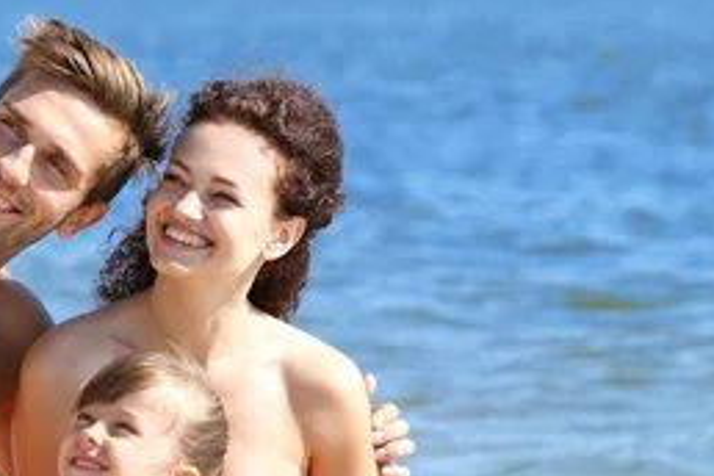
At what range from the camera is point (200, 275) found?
28.3ft

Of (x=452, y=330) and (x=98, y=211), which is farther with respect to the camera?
(x=452, y=330)

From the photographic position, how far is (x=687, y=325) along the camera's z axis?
26.3 meters

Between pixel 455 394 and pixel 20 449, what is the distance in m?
13.1

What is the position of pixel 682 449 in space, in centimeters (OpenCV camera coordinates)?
(135, 88, 1927)

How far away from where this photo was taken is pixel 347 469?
8.73 m

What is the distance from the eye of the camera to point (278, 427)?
8718 millimetres

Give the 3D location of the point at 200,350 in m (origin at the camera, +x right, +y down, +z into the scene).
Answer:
(-0.30, 0.21, 8.79)

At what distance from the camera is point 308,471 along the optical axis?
8.81 metres

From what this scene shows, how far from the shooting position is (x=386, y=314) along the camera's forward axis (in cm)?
2667

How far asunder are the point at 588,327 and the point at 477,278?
13.1ft

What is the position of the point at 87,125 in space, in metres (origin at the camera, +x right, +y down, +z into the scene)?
(-0.51, -0.21, 8.70)

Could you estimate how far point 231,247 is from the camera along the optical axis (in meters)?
8.62

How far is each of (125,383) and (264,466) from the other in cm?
53

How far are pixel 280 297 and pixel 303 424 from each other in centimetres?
65

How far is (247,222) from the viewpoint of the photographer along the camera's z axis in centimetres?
867

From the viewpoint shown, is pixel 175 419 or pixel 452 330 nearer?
pixel 175 419

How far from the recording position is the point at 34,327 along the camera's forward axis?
29.9 feet

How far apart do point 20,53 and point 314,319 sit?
17.5 meters

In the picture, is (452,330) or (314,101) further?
(452,330)

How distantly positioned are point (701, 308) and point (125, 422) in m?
19.5
